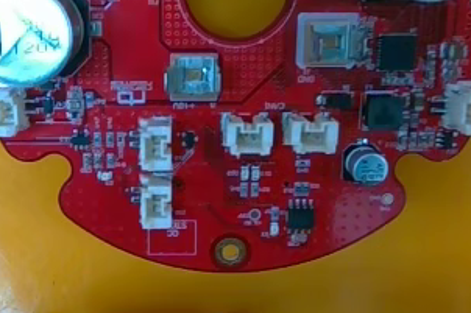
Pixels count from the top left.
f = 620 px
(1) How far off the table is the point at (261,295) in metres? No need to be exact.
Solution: ~0.00 metres
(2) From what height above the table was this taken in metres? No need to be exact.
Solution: ~0.12 metres
